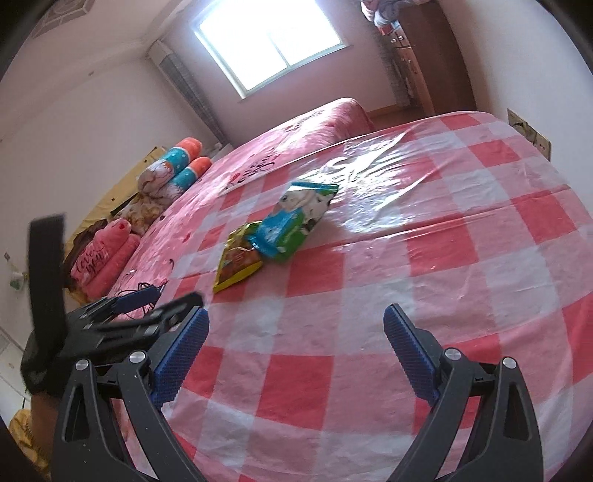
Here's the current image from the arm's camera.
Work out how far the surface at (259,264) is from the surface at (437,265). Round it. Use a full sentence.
The estimated distance from the surface at (437,265) to the surface at (259,264) is 18 centimetres.

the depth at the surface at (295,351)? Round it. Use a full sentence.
The distance between the camera and the surface at (295,351) comes out to 16 centimetres.

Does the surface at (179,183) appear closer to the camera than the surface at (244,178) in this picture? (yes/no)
no

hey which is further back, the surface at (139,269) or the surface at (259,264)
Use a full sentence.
Looking at the surface at (139,269) and the surface at (259,264), the one further back is the surface at (139,269).

